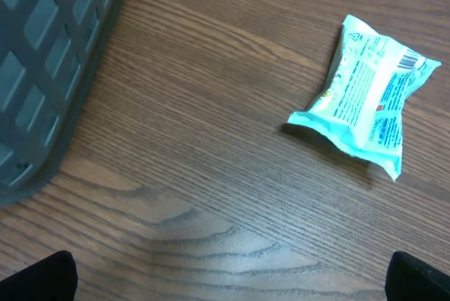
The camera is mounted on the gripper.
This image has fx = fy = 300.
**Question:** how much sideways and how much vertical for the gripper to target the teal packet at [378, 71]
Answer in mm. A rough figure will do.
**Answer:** 118 right, 36 up

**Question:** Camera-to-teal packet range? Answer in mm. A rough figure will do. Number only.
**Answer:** 229

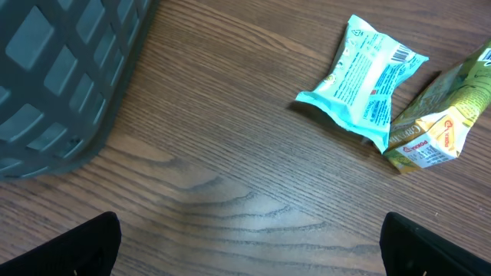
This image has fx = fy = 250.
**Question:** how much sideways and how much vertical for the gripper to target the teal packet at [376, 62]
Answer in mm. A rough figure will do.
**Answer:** 120 right, 35 up

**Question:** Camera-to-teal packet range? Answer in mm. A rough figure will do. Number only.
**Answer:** 229

